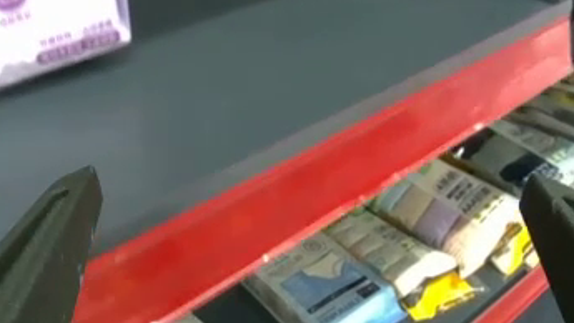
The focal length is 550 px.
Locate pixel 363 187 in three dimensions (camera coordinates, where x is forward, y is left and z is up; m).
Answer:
(0.289, -0.040, -0.014)

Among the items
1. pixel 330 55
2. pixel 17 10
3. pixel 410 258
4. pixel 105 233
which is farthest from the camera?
pixel 410 258

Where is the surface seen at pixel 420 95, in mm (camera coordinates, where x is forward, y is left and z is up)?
(308, -73, 36)

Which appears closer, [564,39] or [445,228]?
[564,39]

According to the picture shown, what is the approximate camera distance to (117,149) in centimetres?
25.8

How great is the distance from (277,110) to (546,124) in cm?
78.8

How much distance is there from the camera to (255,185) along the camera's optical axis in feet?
0.81

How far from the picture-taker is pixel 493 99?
349 mm

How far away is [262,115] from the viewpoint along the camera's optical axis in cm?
27.7

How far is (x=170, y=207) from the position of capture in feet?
0.74

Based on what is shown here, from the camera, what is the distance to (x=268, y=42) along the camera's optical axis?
348mm

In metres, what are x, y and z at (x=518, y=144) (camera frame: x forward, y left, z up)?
(0.799, -0.333, 0.024)

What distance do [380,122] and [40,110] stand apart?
0.18 m

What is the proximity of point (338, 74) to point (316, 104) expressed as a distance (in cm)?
3.4

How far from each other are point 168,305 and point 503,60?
0.842ft

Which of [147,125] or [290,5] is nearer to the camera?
[147,125]

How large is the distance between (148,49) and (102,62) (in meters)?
0.03

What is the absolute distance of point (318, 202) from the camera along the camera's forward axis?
0.27 metres

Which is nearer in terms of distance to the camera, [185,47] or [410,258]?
[185,47]

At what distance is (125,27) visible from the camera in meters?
0.31

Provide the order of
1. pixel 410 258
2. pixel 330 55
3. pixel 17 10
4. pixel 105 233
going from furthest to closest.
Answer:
1. pixel 410 258
2. pixel 330 55
3. pixel 17 10
4. pixel 105 233

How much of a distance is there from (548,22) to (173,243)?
29.5cm

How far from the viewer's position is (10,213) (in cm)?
22.3
